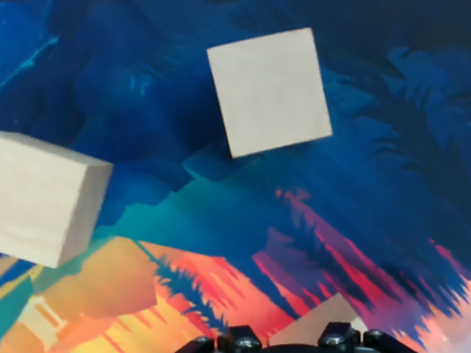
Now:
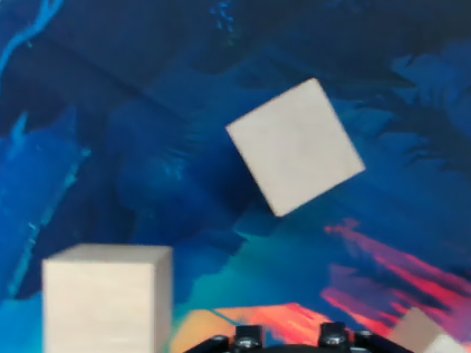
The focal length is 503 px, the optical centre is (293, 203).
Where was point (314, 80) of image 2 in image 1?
[309, 30]
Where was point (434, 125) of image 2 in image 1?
[410, 122]
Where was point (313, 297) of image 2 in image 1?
[243, 257]
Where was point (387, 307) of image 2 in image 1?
[313, 287]
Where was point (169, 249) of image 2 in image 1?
[109, 164]
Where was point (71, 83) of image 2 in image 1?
out of view
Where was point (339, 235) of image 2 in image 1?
[288, 202]
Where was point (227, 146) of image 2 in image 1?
[201, 76]
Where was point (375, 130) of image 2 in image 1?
[352, 110]
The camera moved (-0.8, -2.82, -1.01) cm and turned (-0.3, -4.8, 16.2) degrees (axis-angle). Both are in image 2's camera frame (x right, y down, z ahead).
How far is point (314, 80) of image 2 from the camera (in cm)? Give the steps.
Match in image 1: (309, 30)
Lens distortion: small
With the camera's turn undone = (309, 30) rotated by (0.3, 4.8, -16.2) degrees = (301, 23)
Parallax in y = 23 - 80 = -57 px
Pixels from centre = 23 - 203 = -180 px
Depth = (focal length × move down - pixels from centre × move ahead) / parallax = (503 × (-2.82) - (-180) × (-1.01)) / (-57) = (-1418.46 - 181.8) / (-57) = -1600.26 / (-57) = 28.1 cm
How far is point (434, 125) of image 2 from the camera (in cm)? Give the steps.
Match in image 1: (410, 122)
Lens distortion: small
With the camera's turn undone = (410, 122) rotated by (0.3, 4.8, -16.2) degrees = (426, 81)
Parallax in y = 81 - 125 = -44 px
Pixels from centre = 81 - 203 = -122 px
Depth = (focal length × move down - pixels from centre × move ahead) / parallax = (503 × (-2.82) - (-122) × (-1.01)) / (-44) = (-1418.46 - 123.22) / (-44) = -1541.68 / (-44) = 35.0 cm
